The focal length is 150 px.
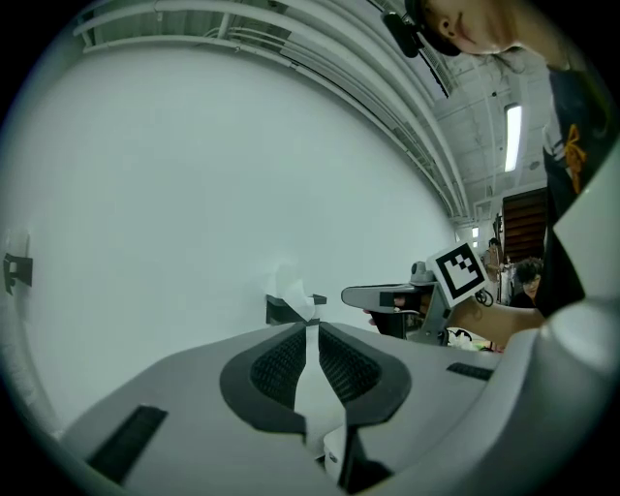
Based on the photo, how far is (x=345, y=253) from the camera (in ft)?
2.141

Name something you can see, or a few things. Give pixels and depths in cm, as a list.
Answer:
- roll (288, 288): 40.4 cm

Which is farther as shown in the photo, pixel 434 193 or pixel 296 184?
pixel 434 193

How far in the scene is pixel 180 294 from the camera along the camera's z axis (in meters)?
0.314

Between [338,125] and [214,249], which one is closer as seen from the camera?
[214,249]

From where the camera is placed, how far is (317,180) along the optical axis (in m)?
0.625

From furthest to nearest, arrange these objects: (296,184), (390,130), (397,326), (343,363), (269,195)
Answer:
(390,130) > (296,184) > (269,195) > (397,326) > (343,363)

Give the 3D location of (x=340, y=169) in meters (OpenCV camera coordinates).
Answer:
(0.158, -0.436, 0.726)

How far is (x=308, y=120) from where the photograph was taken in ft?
2.164

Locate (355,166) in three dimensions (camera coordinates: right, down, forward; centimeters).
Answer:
(26.8, -51.1, 80.6)

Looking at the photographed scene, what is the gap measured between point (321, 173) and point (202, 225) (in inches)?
21.18

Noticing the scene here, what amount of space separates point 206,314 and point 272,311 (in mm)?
198

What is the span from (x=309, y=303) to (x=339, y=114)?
1248 millimetres

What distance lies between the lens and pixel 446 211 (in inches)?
94.02

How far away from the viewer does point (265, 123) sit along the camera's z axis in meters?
0.518

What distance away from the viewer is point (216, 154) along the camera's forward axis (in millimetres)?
404

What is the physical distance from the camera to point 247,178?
45.8 cm

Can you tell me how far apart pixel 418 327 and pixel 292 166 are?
2.127 ft
